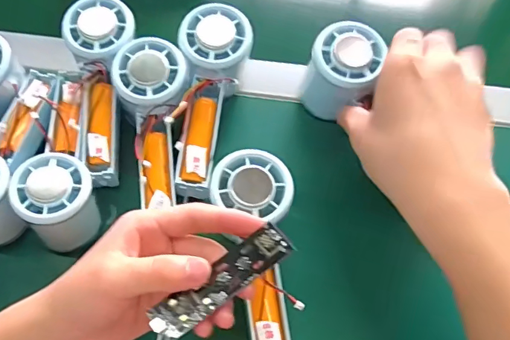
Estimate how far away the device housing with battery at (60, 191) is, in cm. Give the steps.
Endpoints: (27, 159), (93, 240)
Actual span ≈ 8.4 cm
Span in the image = sqrt((93 - 27)^2 + (240 - 159)^2) = 104 px
Focal length ≈ 460 px
Depth = focal length * actual span / span in the image = 460 * 8.4 / 104 = 37.2 cm
